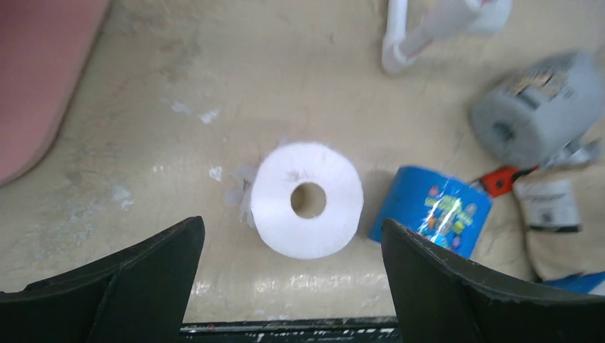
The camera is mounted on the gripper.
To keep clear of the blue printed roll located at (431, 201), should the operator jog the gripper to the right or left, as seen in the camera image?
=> Left.
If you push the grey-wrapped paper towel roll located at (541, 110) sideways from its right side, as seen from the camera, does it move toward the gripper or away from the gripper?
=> Toward the gripper.
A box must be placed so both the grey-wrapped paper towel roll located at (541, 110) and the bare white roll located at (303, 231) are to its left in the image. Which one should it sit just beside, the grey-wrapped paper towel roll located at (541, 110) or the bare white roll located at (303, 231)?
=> The grey-wrapped paper towel roll.
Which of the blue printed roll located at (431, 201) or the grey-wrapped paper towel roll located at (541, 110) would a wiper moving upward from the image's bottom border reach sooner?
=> The blue printed roll.
